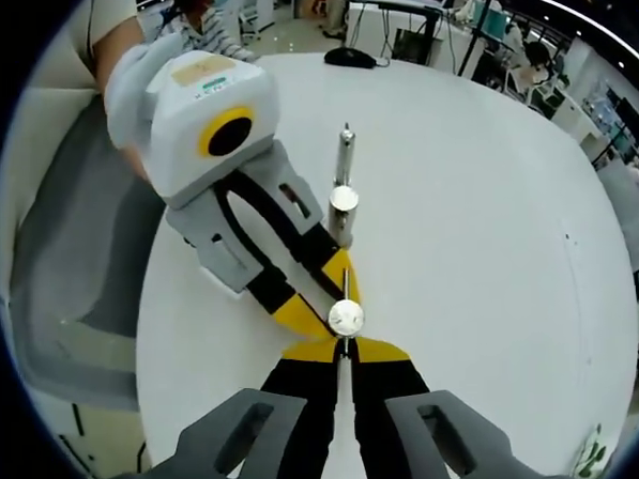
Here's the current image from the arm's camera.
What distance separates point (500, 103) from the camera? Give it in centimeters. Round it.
36 centimeters
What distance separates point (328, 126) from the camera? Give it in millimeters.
273 millimeters
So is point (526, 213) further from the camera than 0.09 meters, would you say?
Yes
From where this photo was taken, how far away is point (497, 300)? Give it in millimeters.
171 millimeters
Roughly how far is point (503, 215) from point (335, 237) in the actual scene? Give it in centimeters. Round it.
22 centimeters
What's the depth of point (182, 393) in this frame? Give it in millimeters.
141 millimeters
